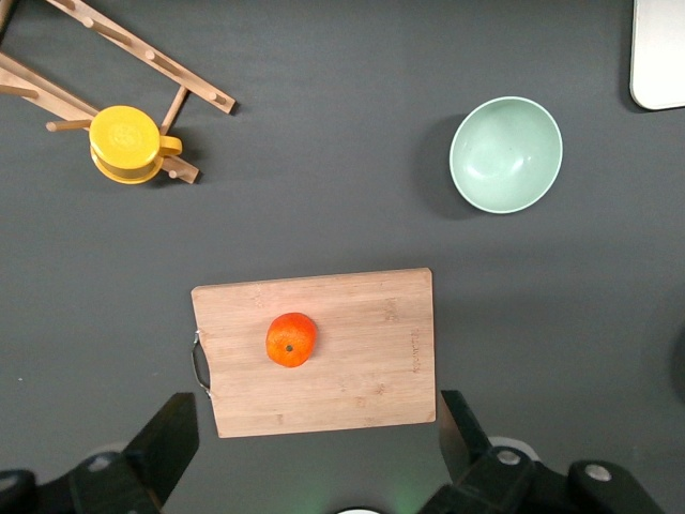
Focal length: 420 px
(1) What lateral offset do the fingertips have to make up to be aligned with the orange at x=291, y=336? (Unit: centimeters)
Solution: left: 5.9 cm
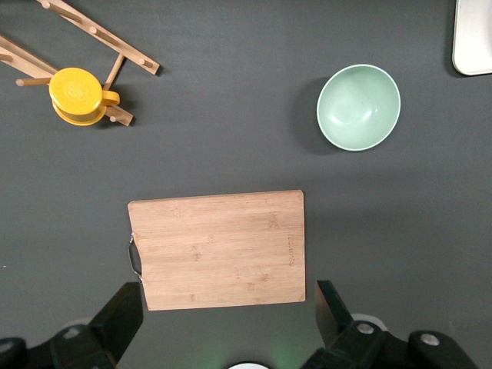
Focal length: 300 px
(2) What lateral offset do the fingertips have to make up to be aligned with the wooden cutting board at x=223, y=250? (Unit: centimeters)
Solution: left: 3.9 cm
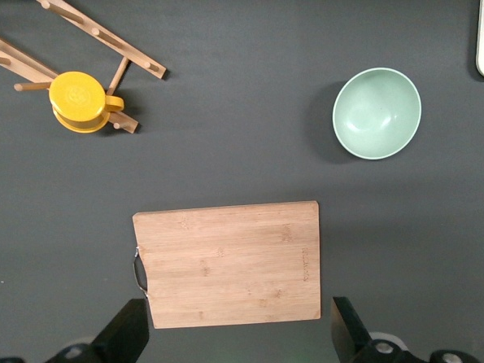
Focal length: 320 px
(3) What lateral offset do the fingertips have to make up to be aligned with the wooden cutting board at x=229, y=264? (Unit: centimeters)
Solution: left: 4.7 cm
